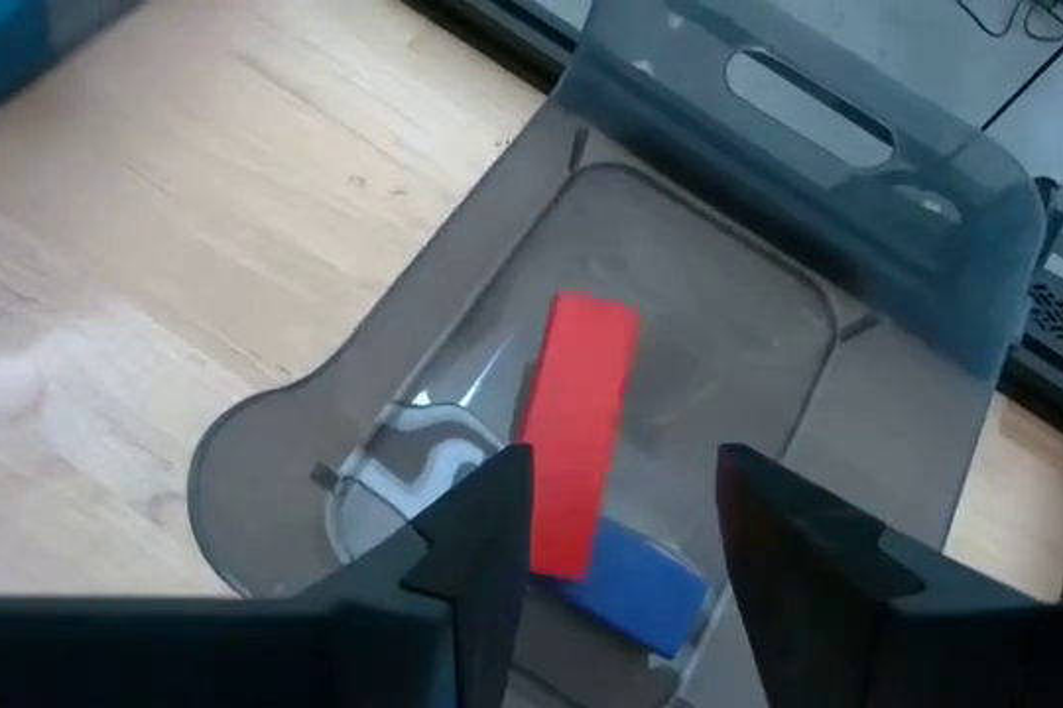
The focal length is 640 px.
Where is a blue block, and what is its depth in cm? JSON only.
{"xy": [640, 579], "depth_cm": 18.7}
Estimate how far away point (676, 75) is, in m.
0.204
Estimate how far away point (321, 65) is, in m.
0.243
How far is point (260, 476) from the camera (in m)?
0.190
